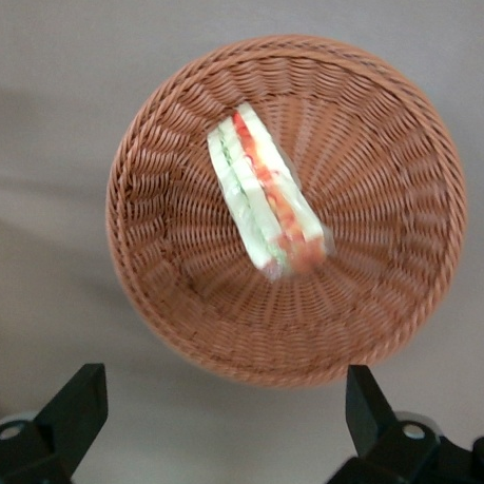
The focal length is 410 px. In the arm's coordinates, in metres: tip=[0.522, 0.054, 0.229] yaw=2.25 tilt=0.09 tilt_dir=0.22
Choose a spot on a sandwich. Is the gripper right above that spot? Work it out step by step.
Sandwich: pixel (266, 206)
Spot straight below the gripper: (255, 233)
Error right in the picture ≈ 0.012 m
Error up in the picture ≈ 0.044 m
Picture right, in the arm's axes = (cos(yaw), sin(yaw)) = (cos(2.25), sin(2.25)) = (-0.628, 0.778)
Picture up, in the arm's axes = (-sin(yaw), cos(yaw)) = (-0.778, -0.628)
Move = error right × picture right + error up × picture up = 0.012 × (-0.628, 0.778) + 0.044 × (-0.778, -0.628) = (-0.042, -0.018) m
New position = tip + move = (0.522, 0.054) + (-0.042, -0.018) = (0.480, 0.036) m
Length of the move = √((-0.042)² + (-0.018)²) = 0.046 m
Lined up (within 0.02 m)? 0.046 ≥ 0.02, so no
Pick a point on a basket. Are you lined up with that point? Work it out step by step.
Basket: pixel (385, 298)
Spot straight below the gripper: (255, 233)
Error right in the picture ≈ 0.119 m
Error up in the picture ≈ -0.056 m
Picture right, in the arm's axes = (cos(yaw), sin(yaw)) = (cos(2.25), sin(2.25)) = (-0.628, 0.778)
Picture up, in the arm's axes = (-sin(yaw), cos(yaw)) = (-0.778, -0.628)
Move = error right × picture right + error up × picture up = 0.119 × (-0.628, 0.778) + (-0.056) × (-0.778, -0.628) = (-0.031, 0.128) m
New position = tip + move = (0.522, 0.054) + (-0.031, 0.128) = (0.491, 0.182) m
Length of the move = √((-0.031)² + 0.128²) = 0.132 m
Lined up (within 0.02 m)? 0.132 ≥ 0.02, so no
